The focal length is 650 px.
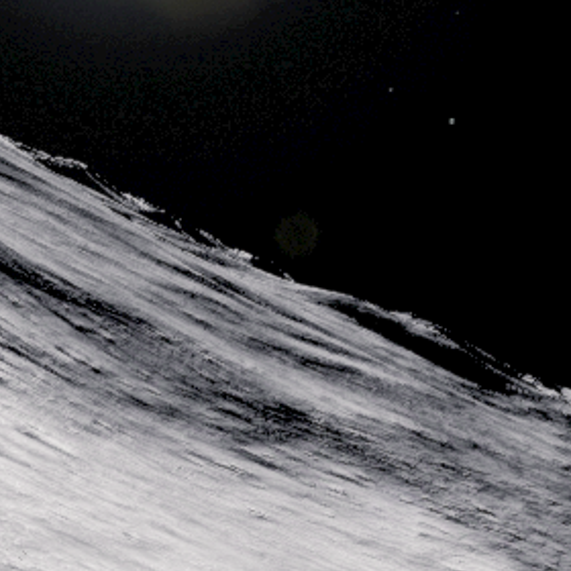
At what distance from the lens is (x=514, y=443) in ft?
248

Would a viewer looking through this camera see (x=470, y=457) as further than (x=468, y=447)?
No

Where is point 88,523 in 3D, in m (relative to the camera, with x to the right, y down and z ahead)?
(-3.45, 4.26, 11.45)

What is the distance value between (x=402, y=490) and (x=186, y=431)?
13824 mm

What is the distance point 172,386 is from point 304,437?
844 centimetres

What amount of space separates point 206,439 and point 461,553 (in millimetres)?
12532

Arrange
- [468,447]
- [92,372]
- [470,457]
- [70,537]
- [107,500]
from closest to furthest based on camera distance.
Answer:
[70,537], [107,500], [92,372], [470,457], [468,447]

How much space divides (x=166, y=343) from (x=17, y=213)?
35.3m

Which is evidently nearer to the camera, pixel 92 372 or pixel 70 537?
pixel 70 537

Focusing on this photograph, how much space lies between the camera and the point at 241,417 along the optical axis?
119 feet

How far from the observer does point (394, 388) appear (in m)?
77.4

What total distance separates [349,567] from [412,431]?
1629 inches

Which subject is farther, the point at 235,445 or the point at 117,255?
the point at 117,255

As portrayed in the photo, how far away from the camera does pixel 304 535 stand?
20.2 metres

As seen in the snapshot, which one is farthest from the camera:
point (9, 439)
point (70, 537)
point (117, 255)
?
point (117, 255)

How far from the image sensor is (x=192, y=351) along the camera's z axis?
151 ft

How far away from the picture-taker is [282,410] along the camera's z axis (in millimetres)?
42105

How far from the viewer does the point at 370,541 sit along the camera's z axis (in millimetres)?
23304

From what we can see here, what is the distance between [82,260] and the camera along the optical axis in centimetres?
6073

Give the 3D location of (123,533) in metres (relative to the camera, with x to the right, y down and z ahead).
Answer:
(-2.95, 4.61, 11.83)

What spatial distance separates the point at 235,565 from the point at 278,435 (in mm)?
22939

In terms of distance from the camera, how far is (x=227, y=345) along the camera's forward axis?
56.7 meters

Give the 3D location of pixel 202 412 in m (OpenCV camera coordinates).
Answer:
(-4.17, 6.77, 33.58)
